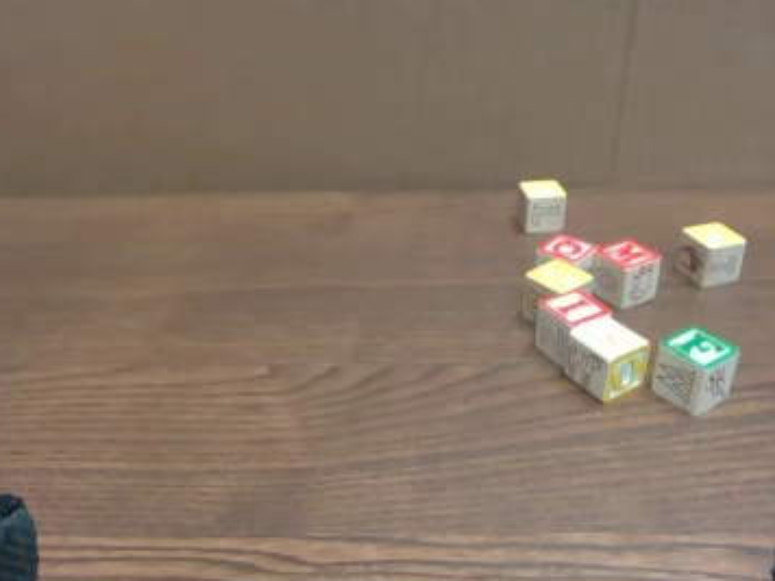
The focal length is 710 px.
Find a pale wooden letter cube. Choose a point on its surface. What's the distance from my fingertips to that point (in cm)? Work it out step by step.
Where the fingertips would meet: pixel (388, 537), depth ≈ 9.5 cm
Pale wooden letter cube: pixel (710, 242), depth ≈ 45.6 cm
Forward = object depth - fingertip depth = 45.6 - 9.5 = 36.1 cm
Right of the fingertips ≈ 20.4 cm
Down from the fingertips ≈ -6.2 cm
Distance = √(forward² + right² + down²) = √(36.1² + 20.4² + (-6.2)²) = 41.9 cm
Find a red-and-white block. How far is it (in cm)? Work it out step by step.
Position in the image: (623, 262)
Opposite edges: (626, 240), (626, 307)
Apparent size = 307 - 240 = 67 px
Real size ≈ 4.3 cm
Depth = focal length · real size / apparent size = 710 · 4.3 / 67 = 45.6 cm
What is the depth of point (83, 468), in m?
0.338
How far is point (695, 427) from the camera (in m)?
0.349
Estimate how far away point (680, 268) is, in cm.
48.1
